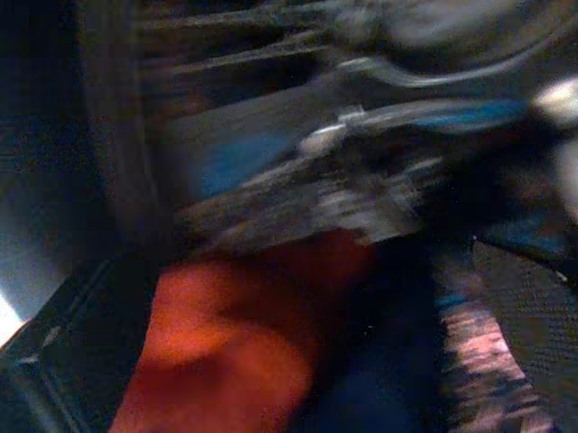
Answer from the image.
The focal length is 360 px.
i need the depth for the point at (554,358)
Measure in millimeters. 73 millimeters
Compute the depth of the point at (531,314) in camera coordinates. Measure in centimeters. 8 centimeters
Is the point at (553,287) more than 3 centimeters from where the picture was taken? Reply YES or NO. YES
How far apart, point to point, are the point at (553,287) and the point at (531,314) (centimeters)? 1 centimeter
